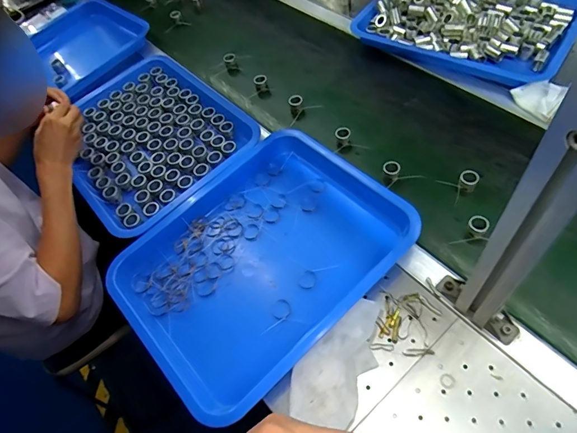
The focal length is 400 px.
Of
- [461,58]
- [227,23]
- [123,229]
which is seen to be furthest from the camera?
[227,23]

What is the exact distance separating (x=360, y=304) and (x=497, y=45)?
1.796ft

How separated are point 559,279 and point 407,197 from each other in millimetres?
218

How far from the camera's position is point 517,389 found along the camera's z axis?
1.459ft

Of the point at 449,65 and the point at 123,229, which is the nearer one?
the point at 123,229

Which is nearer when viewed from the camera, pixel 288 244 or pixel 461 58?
pixel 288 244

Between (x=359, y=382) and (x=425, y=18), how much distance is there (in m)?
0.678

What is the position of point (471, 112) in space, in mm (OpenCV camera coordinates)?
(319, -181, 696)

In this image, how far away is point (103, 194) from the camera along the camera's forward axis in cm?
66.0

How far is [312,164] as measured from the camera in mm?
635

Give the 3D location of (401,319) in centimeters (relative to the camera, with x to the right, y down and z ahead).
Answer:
(14.1, 12.9, 50.1)

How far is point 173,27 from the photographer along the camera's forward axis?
947mm

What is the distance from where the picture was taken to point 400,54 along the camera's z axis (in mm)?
756

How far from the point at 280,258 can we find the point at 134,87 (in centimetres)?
47.9

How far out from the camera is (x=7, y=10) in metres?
1.083

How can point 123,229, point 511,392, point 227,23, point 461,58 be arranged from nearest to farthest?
1. point 511,392
2. point 123,229
3. point 461,58
4. point 227,23

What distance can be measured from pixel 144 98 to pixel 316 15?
1.360ft

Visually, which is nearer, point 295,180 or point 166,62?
point 295,180

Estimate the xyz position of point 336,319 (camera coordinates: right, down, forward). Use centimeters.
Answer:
(5.8, 12.6, 48.9)

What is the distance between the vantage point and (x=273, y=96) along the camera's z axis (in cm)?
76.4

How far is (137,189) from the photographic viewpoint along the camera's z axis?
65.7cm

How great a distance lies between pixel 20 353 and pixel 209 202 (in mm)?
464

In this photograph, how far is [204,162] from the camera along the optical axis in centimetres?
66.6
